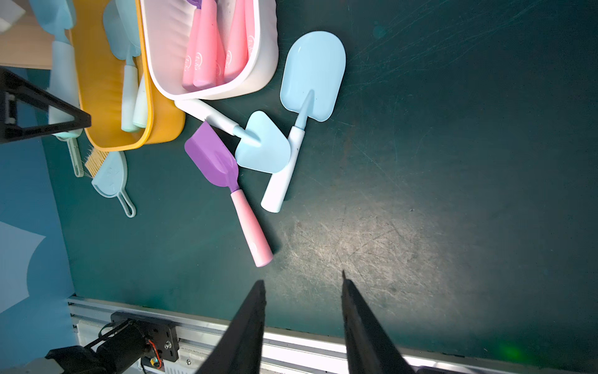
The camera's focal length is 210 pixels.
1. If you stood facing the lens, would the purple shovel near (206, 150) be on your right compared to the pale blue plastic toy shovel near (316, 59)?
yes
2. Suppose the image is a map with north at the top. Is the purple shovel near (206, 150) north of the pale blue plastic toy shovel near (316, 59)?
no
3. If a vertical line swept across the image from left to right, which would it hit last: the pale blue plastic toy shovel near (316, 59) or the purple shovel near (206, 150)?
the pale blue plastic toy shovel
